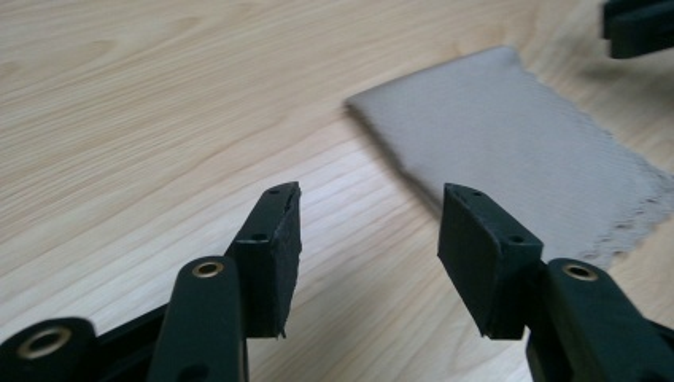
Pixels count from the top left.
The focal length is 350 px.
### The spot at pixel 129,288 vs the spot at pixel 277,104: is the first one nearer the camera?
yep

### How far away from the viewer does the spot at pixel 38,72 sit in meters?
around 0.166 m

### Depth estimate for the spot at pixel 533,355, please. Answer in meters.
around 0.065 m

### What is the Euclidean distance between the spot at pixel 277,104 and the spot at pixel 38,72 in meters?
around 0.115 m

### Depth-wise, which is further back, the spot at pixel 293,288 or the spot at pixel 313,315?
the spot at pixel 313,315

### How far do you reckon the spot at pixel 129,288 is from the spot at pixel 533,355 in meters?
around 0.122 m

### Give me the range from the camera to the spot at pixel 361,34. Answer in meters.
around 0.220 m

